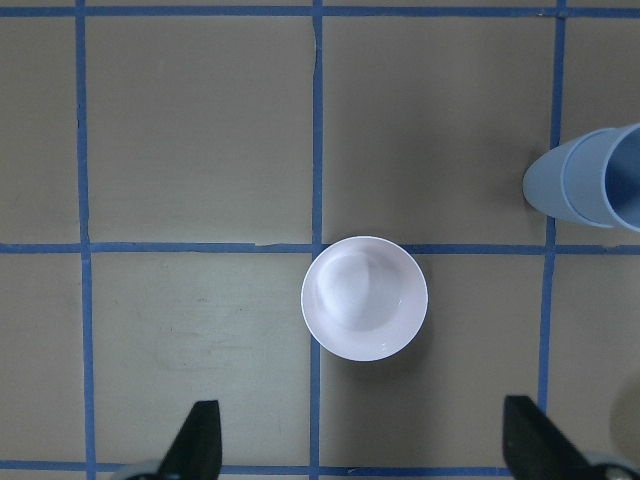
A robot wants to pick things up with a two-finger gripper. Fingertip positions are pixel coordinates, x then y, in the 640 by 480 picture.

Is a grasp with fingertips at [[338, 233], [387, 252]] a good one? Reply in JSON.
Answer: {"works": false, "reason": "finger_hits_object"}

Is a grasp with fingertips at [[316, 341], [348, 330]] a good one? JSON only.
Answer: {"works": false, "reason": "slips"}

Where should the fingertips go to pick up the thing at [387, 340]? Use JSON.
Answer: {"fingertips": [[381, 285], [426, 267]]}

